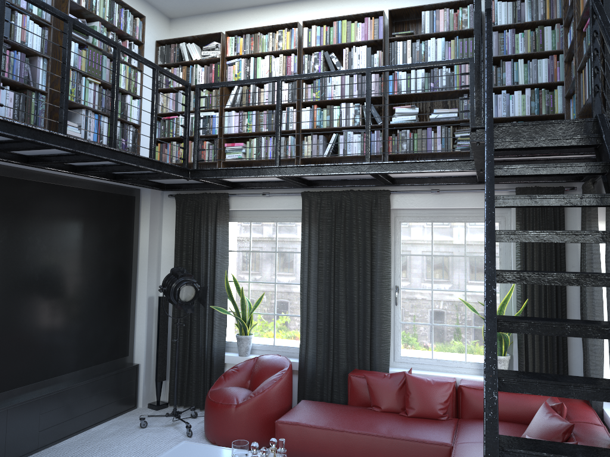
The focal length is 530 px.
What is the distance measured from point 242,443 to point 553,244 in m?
3.12

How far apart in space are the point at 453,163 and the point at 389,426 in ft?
7.16

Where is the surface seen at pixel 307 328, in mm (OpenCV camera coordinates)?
(27, 1241, 5390)

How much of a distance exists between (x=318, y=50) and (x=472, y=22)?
5.04ft

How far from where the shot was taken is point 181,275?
16.9ft

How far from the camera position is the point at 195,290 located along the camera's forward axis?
17.1 ft

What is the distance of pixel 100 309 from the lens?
5.38 m

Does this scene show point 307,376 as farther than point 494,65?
Yes

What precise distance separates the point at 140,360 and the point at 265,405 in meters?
1.89

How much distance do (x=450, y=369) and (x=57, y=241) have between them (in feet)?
12.8

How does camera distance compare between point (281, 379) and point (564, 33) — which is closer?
point (564, 33)

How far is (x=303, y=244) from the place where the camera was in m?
5.52

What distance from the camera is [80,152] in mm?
3690

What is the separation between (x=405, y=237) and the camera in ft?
17.7

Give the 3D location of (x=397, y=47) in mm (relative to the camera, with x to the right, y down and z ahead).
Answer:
(901, -1563, 5167)

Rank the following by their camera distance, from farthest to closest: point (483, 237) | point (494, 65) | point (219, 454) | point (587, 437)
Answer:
point (483, 237)
point (494, 65)
point (219, 454)
point (587, 437)

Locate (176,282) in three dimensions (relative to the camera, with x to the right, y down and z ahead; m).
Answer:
(-1.25, 0.73, 5.13)

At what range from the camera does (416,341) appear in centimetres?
528

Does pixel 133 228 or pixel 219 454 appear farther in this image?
pixel 133 228

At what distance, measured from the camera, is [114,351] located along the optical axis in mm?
5576

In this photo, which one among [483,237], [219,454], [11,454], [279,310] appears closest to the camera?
[219,454]

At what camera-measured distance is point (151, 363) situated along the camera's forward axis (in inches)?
236

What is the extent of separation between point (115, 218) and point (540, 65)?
14.6ft
